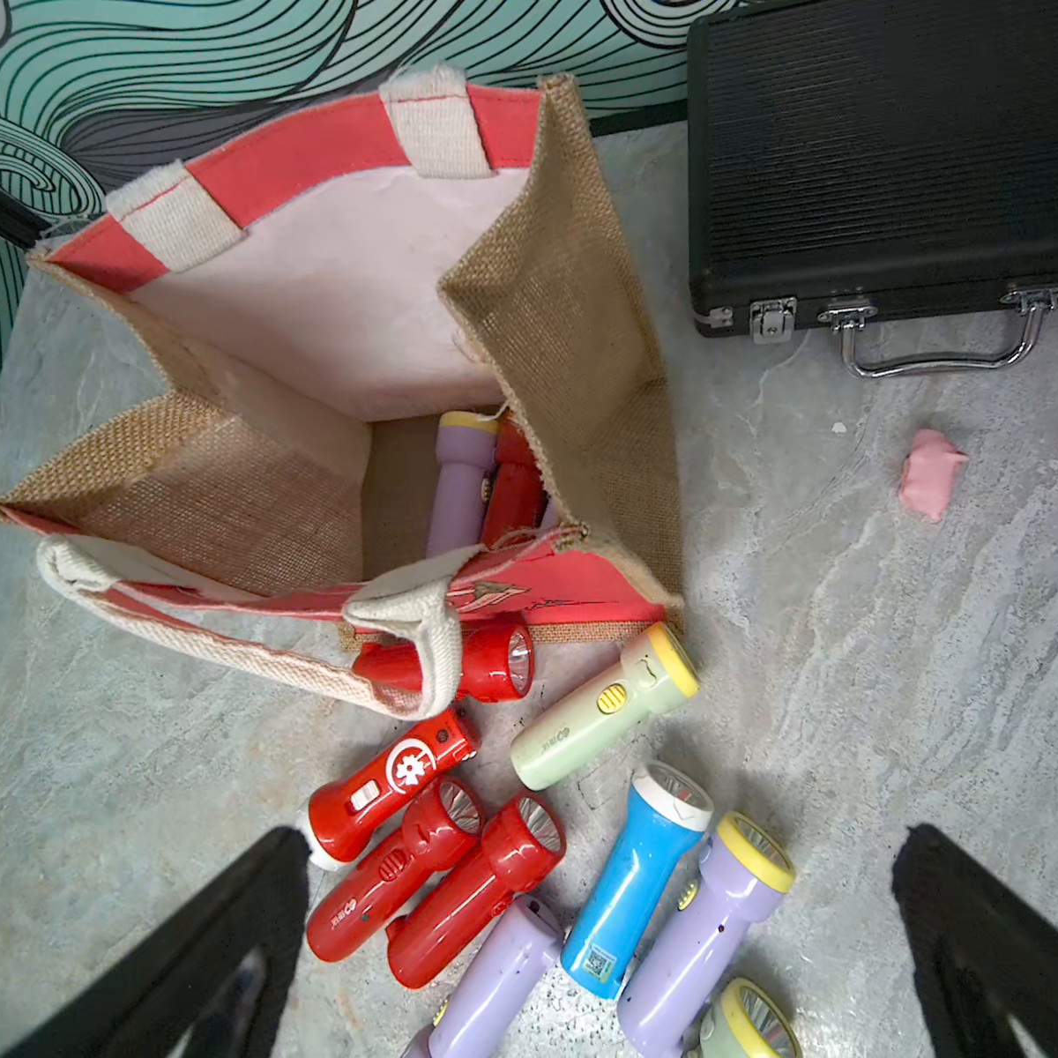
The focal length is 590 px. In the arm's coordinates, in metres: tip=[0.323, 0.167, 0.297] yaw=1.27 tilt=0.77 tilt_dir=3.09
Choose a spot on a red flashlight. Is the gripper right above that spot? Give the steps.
Red flashlight: pixel (517, 853)
Where the gripper would land: (699, 745)
Gap right in the picture ≈ -0.105 m
Gap up in the picture ≈ -0.057 m
Picture right, in the arm's axes = (cos(yaw), sin(yaw)) = (cos(1.27), sin(1.27)) = (0.296, 0.955)
Picture up, in the arm's axes = (-sin(yaw), cos(yaw)) = (-0.955, 0.296)
Move = gap right × picture right + gap up × picture up = -0.105 × (0.296, 0.955) + (-0.057) × (-0.955, 0.296) = (0.023, -0.117) m
New position = tip + move = (0.323, 0.167) + (0.023, -0.117) = (0.346, 0.050) m
Length of the move = √(0.023² + (-0.117)²) = 0.119 m
Lined up (within 0.02 m)? 0.119 ≥ 0.02, so no
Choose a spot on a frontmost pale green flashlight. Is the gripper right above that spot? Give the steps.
Frontmost pale green flashlight: pixel (747, 1004)
Where the gripper would land: (699, 745)
Gap right in the picture ≈ 0.020 m
Gap up in the picture ≈ -0.125 m
Picture right, in the arm's axes = (cos(yaw), sin(yaw)) = (cos(1.27), sin(1.27)) = (0.296, 0.955)
Picture up, in the arm's axes = (-sin(yaw), cos(yaw)) = (-0.955, 0.296)
Move = gap right × picture right + gap up × picture up = 0.020 × (0.296, 0.955) + (-0.125) × (-0.955, 0.296) = (0.125, -0.018) m
New position = tip + move = (0.323, 0.167) + (0.125, -0.018) = (0.448, 0.149) m
Length of the move = √(0.125² + (-0.018)²) = 0.126 m
Lined up (within 0.02 m)? 0.126 ≥ 0.02, so no
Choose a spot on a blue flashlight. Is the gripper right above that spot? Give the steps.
Blue flashlight: pixel (671, 809)
Where the gripper would land: (699, 745)
Gap right in the picture ≈ -0.014 m
Gap up in the picture ≈ -0.029 m
Picture right, in the arm's axes = (cos(yaw), sin(yaw)) = (cos(1.27), sin(1.27)) = (0.296, 0.955)
Picture up, in the arm's axes = (-sin(yaw), cos(yaw)) = (-0.955, 0.296)
Move = gap right × picture right + gap up × picture up = -0.014 × (0.296, 0.955) + (-0.029) × (-0.955, 0.296) = (0.024, -0.022) m
New position = tip + move = (0.323, 0.167) + (0.024, -0.022) = (0.347, 0.145) m
Length of the move = √(0.024² + (-0.022)²) = 0.033 m
Lined up (within 0.02 m)? 0.033 ≥ 0.02, so no
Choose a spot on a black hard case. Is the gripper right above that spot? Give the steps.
Black hard case: pixel (941, 152)
Where the gripper would land: (699, 745)
Gap right in the picture ≈ 0.161 m
Gap up in the picture ≈ 0.322 m
Picture right, in the arm's axes = (cos(yaw), sin(yaw)) = (cos(1.27), sin(1.27)) = (0.296, 0.955)
Picture up, in the arm's axes = (-sin(yaw), cos(yaw)) = (-0.955, 0.296)
Move = gap right × picture right + gap up × picture up = 0.161 × (0.296, 0.955) + 0.322 × (-0.955, 0.296) = (-0.260, 0.249) m
New position = tip + move = (0.323, 0.167) + (-0.260, 0.249) = (0.063, 0.416) m
Length of the move = √((-0.260)² + 0.249²) = 0.360 m
Lined up (within 0.02 m)? 0.360 ≥ 0.02, so no
